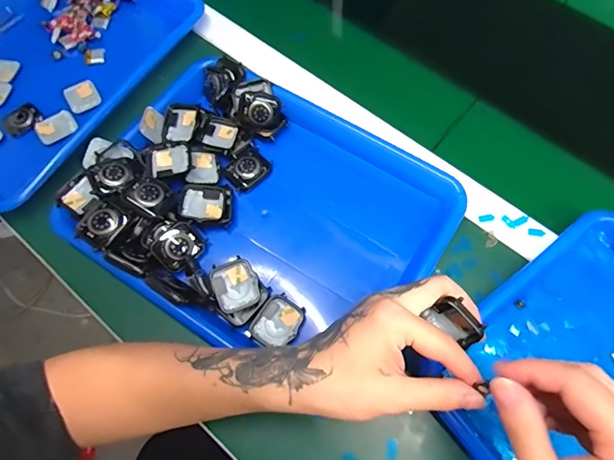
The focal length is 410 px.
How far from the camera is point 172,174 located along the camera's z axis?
16.00 inches

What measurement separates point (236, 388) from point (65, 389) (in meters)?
0.132

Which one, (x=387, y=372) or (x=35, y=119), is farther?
(x=35, y=119)

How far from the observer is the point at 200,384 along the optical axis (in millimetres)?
281

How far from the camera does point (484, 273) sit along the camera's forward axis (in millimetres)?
374

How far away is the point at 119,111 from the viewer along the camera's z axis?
48.2 cm

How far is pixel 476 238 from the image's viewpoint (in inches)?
15.31

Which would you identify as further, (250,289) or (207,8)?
(207,8)

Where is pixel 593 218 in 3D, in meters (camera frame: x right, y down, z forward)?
(0.263, -0.010, 0.356)

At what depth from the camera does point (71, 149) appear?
0.438 metres

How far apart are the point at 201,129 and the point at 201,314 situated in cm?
19.2

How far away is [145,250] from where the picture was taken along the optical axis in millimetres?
389

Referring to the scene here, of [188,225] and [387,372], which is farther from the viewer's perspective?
[188,225]

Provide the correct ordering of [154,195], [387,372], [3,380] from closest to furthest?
[387,372] → [3,380] → [154,195]

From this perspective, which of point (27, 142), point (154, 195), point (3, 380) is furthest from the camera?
point (27, 142)

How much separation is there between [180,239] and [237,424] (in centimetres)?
16.9

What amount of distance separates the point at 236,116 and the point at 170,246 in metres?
0.154

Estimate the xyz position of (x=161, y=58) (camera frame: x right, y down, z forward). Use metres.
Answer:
(-0.167, -0.199, 0.486)

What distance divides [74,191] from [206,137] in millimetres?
133

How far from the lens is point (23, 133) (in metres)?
0.465

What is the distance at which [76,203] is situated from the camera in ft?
1.320

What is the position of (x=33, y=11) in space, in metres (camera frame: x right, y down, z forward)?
(-0.341, -0.275, 0.538)

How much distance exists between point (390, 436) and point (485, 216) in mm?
223
